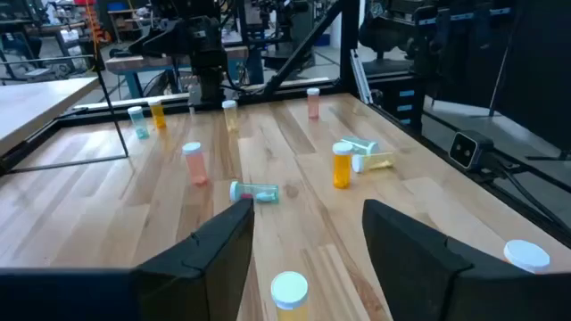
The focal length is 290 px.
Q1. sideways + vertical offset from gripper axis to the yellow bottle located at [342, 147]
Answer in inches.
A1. right: 2.4 in / down: 2.2 in

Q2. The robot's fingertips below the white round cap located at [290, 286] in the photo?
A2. no

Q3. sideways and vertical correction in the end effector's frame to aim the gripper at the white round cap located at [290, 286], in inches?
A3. left: 0.3 in / down: 3.8 in

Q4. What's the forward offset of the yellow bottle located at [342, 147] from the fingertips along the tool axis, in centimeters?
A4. approx. 26.9 cm

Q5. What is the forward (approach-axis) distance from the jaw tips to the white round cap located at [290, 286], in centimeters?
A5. approx. 6.6 cm

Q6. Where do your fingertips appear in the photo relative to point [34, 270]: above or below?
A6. above

